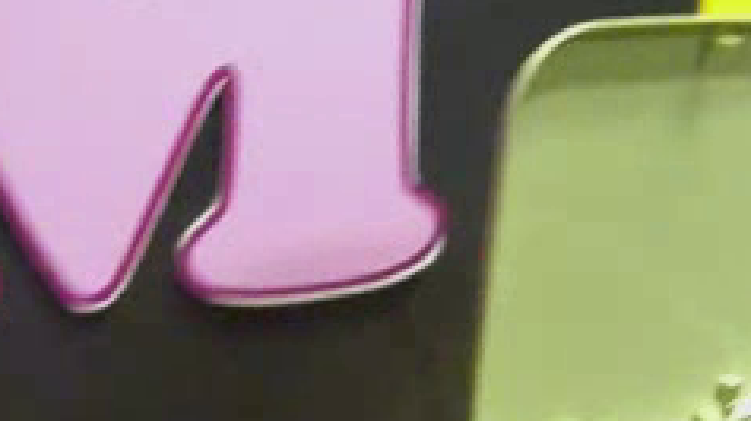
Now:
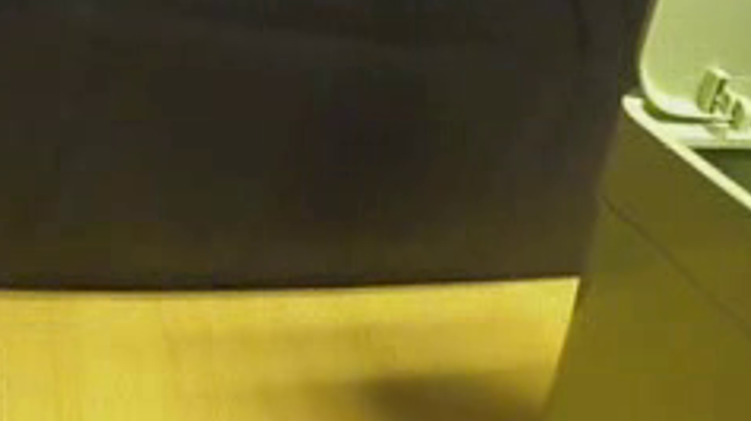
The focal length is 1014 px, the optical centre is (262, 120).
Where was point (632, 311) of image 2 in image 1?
out of view
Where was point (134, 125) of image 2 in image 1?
out of view
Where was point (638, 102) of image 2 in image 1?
out of view
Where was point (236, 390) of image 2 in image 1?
out of view
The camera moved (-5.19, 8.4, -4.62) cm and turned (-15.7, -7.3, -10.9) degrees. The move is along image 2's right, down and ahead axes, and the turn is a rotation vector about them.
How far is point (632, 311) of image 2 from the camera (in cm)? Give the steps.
Same point in image 1: out of view, so can't triangulate
Depth ~ 38.0 cm
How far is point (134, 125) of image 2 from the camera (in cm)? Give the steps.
Same point in image 1: out of view, so can't triangulate
Depth ~ 58.7 cm
